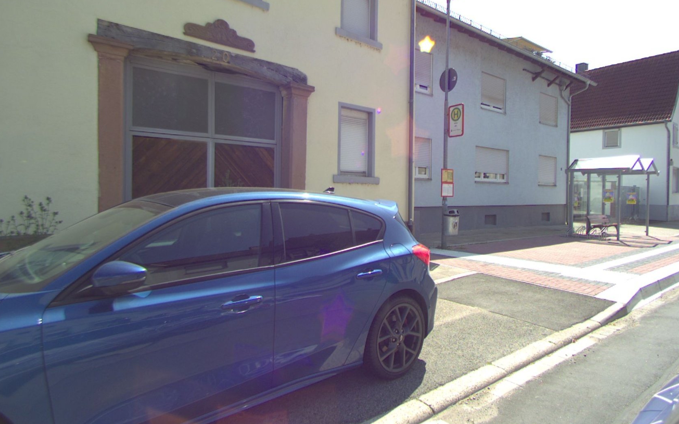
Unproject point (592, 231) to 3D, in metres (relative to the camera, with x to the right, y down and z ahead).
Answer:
(9.73, 0.71, 15.49)

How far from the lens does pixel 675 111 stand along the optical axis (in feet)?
75.4

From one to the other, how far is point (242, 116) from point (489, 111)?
11094 mm

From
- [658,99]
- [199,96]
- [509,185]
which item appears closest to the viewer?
[199,96]

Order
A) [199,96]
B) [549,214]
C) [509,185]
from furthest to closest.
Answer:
[549,214], [509,185], [199,96]

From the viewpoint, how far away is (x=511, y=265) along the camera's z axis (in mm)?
7693

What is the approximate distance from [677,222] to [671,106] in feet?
22.1

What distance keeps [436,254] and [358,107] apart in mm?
3554

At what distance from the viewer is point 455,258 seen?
8.43 metres

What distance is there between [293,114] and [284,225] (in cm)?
538

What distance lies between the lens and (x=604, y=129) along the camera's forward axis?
2639 cm

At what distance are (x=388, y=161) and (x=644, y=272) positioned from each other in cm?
529

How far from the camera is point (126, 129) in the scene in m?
6.27

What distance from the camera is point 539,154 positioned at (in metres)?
17.8

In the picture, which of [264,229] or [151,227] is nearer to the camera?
[151,227]

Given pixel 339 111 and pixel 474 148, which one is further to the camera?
pixel 474 148

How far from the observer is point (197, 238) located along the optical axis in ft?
12.0

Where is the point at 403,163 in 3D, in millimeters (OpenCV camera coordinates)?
(1554, -1133, 9761)

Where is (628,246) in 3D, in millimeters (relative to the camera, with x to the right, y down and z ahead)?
(7841, 889, 10958)

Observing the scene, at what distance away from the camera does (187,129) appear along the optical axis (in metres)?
6.81

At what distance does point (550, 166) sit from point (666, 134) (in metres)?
11.0

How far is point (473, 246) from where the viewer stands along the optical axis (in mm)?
10457

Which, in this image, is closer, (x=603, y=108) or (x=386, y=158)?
(x=386, y=158)
